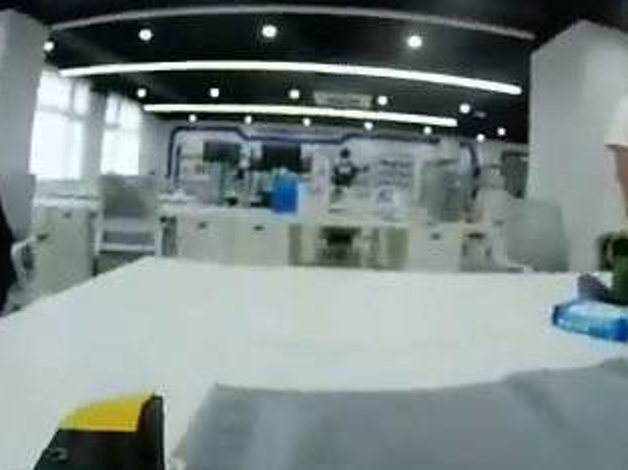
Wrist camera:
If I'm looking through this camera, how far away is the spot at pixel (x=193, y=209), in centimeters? 296
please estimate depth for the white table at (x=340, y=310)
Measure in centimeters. 80
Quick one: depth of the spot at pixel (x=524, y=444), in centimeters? 33
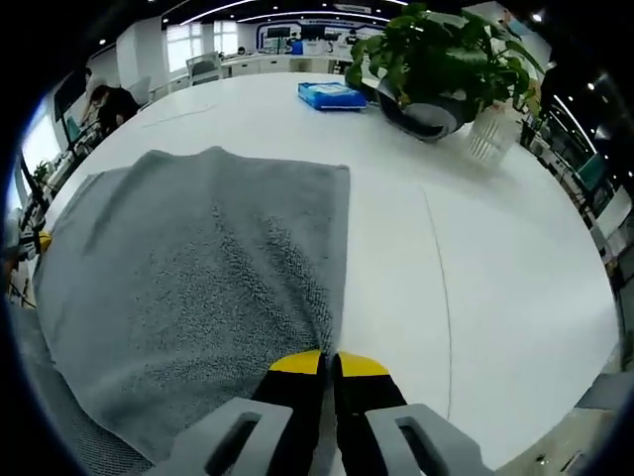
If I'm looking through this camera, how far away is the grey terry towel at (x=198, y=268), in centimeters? 13
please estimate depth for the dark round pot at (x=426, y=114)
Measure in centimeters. 28
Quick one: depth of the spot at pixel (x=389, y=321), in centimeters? 13
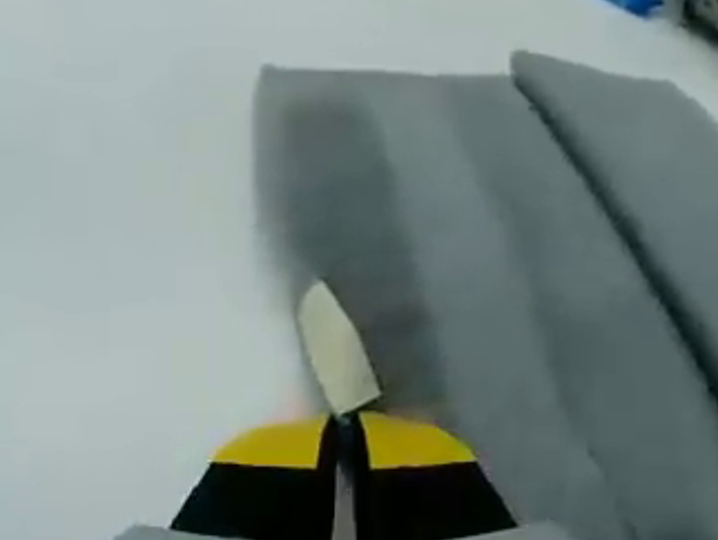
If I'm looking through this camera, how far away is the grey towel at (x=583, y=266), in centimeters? 19
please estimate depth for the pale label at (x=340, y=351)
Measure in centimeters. 14
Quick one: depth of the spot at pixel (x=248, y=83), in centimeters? 24
